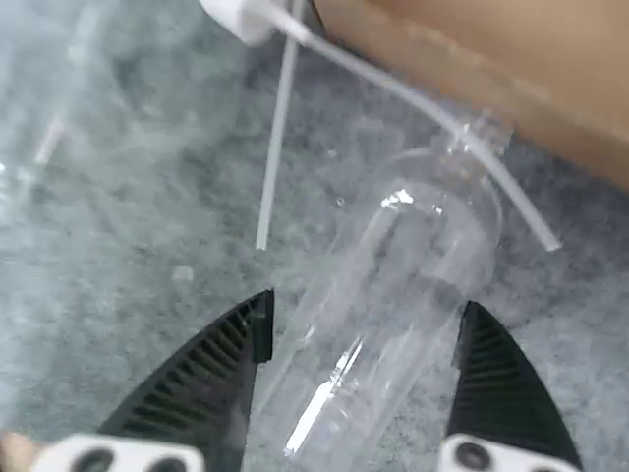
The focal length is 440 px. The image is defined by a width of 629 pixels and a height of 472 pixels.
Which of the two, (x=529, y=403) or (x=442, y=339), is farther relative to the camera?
(x=442, y=339)

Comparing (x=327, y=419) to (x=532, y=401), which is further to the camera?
(x=327, y=419)

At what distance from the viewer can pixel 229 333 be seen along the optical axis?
0.386ft

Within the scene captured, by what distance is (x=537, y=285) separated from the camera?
0.512ft

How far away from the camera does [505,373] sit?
0.097 metres

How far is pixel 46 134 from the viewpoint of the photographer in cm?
18.0

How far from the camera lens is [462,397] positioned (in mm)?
89

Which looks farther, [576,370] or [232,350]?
[576,370]

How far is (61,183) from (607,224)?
0.207 m

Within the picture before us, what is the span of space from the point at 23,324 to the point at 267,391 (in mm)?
114

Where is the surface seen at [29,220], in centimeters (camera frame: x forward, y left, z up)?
(18.7, 12.4, 0.7)

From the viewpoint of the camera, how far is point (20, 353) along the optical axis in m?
0.197

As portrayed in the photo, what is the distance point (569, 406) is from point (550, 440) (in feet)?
0.325

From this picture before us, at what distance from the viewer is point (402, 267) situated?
0.164 meters

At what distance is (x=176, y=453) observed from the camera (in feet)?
0.246

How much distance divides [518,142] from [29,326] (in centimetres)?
21.3

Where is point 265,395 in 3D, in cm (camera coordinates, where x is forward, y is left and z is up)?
(17.8, 2.3, -6.4)
